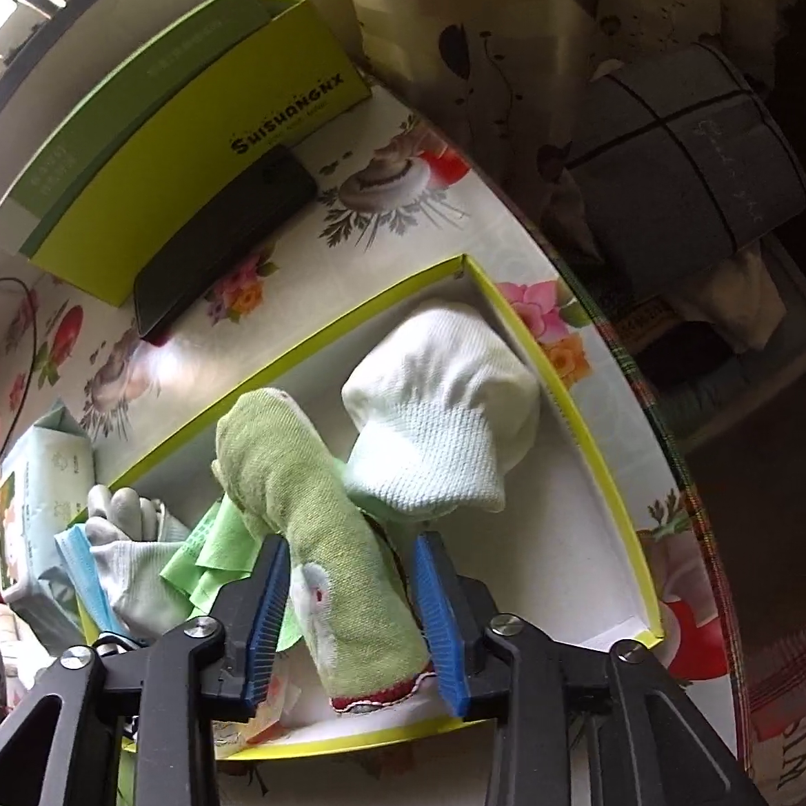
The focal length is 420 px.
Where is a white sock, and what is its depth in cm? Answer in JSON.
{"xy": [440, 409], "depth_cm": 13.4}
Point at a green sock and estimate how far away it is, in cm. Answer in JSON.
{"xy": [323, 512], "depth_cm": 12.7}
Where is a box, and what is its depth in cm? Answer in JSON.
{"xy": [612, 491], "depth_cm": 11.1}
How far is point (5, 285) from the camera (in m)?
0.41
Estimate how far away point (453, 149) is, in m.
0.19
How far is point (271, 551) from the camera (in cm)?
11.0
